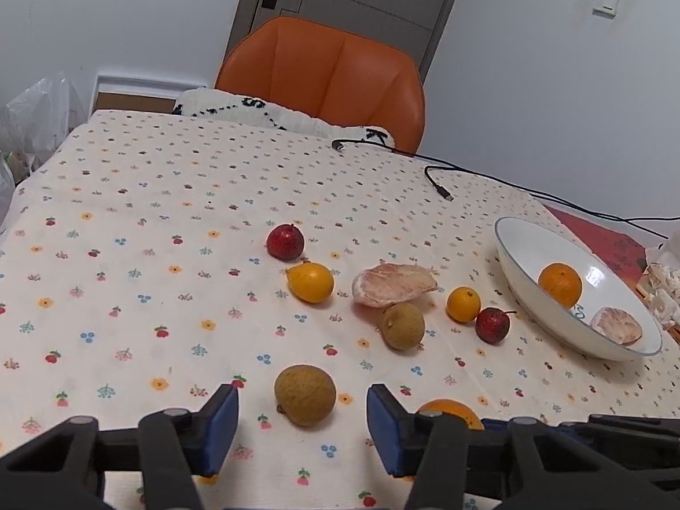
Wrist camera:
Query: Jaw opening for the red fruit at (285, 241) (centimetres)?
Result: 2.6cm
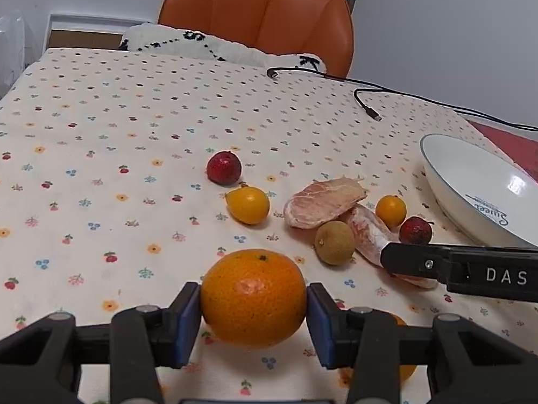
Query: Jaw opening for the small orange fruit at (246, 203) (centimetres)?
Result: 2.6cm
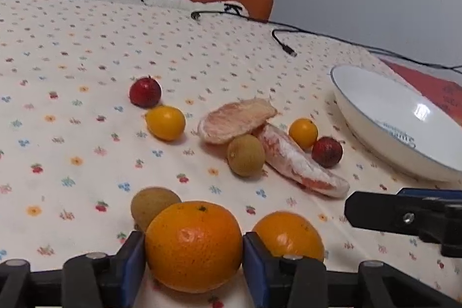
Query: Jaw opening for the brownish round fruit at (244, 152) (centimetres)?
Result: 2.6cm
